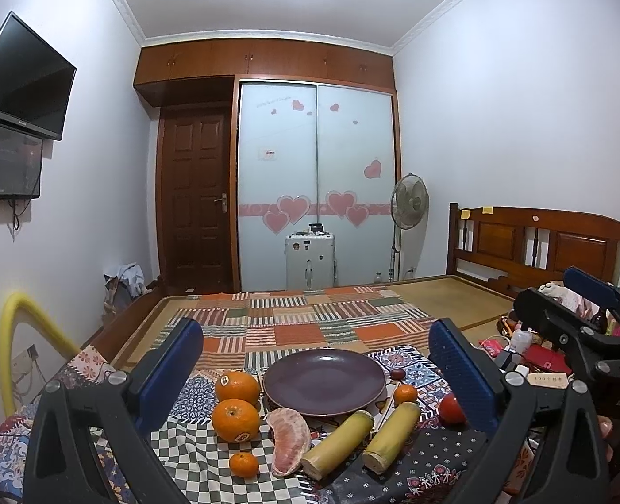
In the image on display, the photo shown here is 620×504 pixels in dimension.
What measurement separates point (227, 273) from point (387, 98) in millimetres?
2473

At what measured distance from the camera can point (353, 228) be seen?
7.995 ft

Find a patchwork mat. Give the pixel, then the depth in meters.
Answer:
[316,316], 1.198 meters

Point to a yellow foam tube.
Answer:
[6, 348]

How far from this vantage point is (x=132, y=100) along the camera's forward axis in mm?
1842

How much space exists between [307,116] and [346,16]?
104.5 cm

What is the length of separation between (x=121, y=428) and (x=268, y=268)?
2324 millimetres

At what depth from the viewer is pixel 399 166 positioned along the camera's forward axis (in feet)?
7.95

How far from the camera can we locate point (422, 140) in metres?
2.04

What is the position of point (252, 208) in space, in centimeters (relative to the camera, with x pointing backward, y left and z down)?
(-226.1, 48.6, -37.0)

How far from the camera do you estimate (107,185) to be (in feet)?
5.40

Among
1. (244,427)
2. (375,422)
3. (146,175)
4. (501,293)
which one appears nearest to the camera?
(244,427)

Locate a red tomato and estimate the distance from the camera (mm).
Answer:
(451,409), 280 mm

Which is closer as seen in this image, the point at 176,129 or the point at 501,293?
the point at 501,293

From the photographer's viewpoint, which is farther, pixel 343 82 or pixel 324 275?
pixel 343 82

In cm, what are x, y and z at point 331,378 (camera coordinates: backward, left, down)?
(-42.4, -3.6, 21.5)

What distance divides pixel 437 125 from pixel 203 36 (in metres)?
2.27

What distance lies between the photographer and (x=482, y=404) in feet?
0.22

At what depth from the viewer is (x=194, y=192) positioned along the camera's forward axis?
8.752 ft

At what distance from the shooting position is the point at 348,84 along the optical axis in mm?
2210

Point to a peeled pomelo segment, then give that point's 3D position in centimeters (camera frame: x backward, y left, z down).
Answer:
(289, 440), at (-26.8, 2.6, 22.5)

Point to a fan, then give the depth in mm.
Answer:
[409, 201], 1943 mm

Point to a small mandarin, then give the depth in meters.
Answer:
[243,464], 0.222 meters
